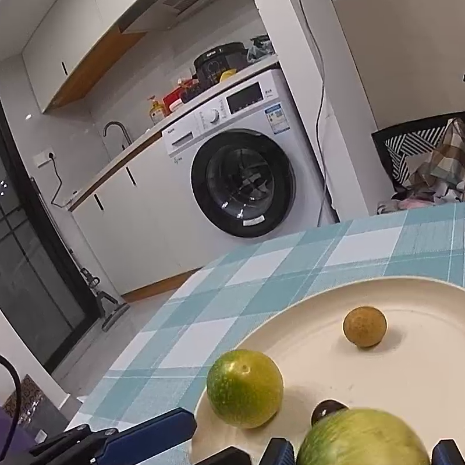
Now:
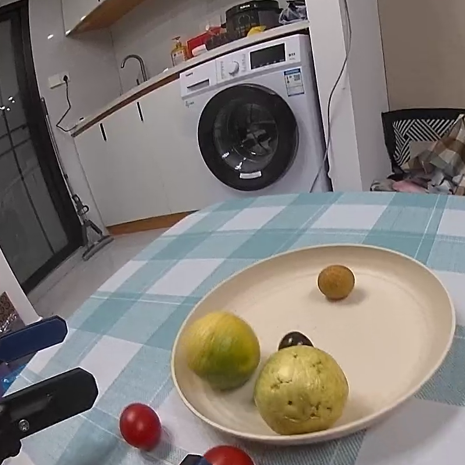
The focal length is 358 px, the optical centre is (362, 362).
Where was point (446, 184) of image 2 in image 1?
[451, 193]
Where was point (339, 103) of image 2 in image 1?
[326, 132]
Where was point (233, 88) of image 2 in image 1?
[218, 136]
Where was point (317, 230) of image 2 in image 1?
[332, 268]
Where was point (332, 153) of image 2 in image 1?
[330, 183]
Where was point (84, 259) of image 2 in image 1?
[104, 330]
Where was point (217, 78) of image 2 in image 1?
[200, 129]
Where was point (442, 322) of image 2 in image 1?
out of view
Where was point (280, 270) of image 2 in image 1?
[299, 322]
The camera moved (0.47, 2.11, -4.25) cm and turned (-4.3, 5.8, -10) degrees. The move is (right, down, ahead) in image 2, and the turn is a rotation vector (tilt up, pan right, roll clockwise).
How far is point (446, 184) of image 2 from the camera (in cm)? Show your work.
In image 1: (451, 193)
Lens distortion: too large to triangulate
Depth ≈ 142.3 cm
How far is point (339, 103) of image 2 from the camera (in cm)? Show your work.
In image 1: (326, 132)
Lens distortion: too large to triangulate
Depth ≈ 105.9 cm
